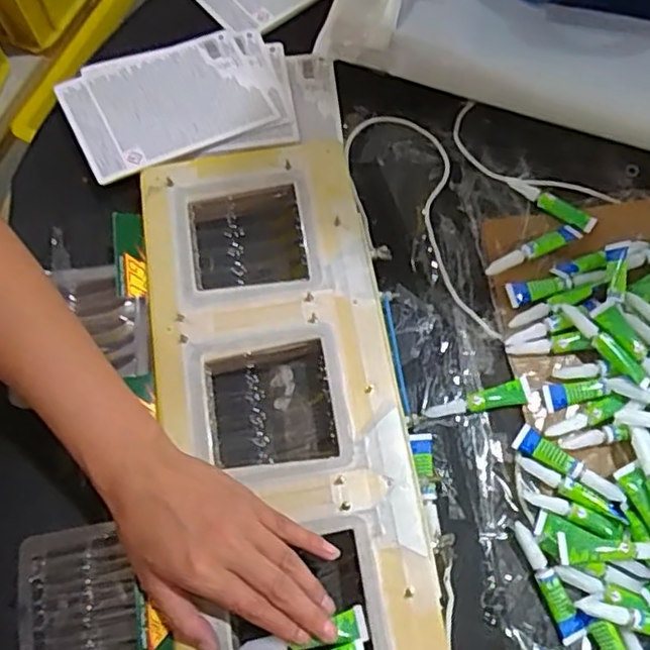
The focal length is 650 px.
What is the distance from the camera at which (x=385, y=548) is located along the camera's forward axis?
1.392 ft

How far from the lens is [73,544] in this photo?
455 millimetres

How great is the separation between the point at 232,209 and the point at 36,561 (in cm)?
29.5

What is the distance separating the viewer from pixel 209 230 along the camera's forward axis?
1.716ft

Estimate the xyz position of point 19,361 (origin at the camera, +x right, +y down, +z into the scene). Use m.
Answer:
(-0.185, 0.022, 0.396)

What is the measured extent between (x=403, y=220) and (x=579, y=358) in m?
0.18

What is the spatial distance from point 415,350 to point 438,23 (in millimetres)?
266

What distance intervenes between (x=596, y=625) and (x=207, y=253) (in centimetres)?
38.5

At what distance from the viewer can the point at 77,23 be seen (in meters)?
0.90

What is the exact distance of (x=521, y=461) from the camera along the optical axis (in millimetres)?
474

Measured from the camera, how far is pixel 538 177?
1.865 ft

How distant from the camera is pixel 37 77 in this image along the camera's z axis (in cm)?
89.3

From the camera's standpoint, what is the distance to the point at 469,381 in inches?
19.90

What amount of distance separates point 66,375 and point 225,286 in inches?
5.77

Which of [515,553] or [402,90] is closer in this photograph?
[515,553]

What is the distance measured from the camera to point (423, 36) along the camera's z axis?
1.750ft

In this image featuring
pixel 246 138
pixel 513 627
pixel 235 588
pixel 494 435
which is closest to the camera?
pixel 235 588

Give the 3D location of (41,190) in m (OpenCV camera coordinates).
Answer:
(-0.247, -0.118, 0.570)

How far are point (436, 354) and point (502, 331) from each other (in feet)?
0.18

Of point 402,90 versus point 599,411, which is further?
point 402,90

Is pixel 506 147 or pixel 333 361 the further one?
pixel 506 147

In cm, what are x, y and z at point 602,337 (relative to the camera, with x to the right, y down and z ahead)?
(20.7, 0.9, 48.8)

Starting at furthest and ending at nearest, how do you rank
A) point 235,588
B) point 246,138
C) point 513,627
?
1. point 246,138
2. point 513,627
3. point 235,588
